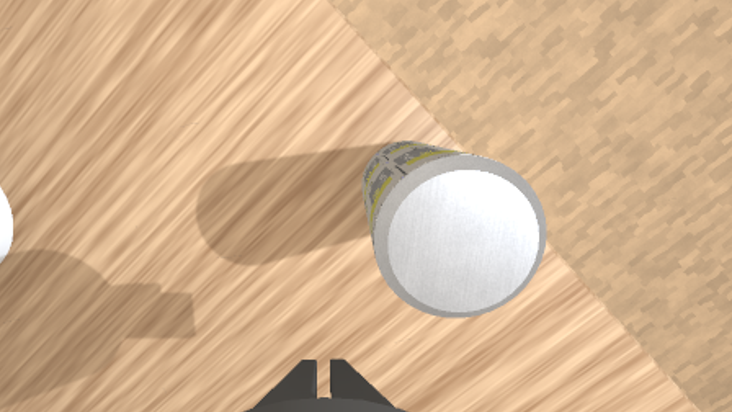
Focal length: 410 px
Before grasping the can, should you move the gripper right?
yes

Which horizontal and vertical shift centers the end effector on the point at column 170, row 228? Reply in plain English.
Move 10.1cm to the left and 0.4cm up to align with the point at column 170, row 228.

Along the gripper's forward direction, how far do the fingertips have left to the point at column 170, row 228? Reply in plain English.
15.2cm along the approach axis.

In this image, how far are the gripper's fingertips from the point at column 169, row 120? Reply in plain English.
The gap is 19.5cm.

